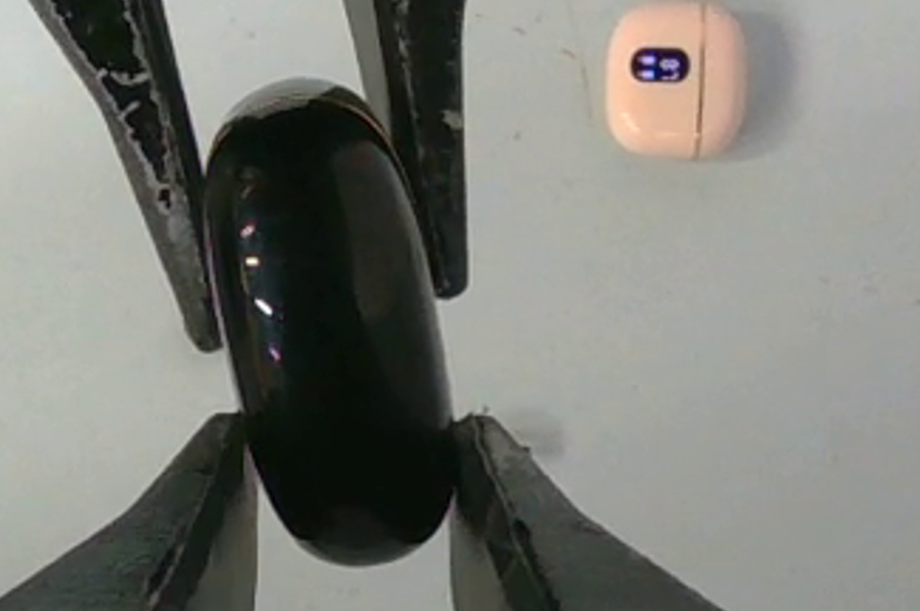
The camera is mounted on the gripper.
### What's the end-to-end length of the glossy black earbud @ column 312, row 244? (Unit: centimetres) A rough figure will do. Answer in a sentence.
A ruler laid along the glossy black earbud @ column 312, row 244 would read about 5 cm.

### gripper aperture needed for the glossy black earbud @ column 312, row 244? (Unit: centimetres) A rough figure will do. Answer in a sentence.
Width-wise, the glossy black earbud @ column 312, row 244 comes in at 2 cm.

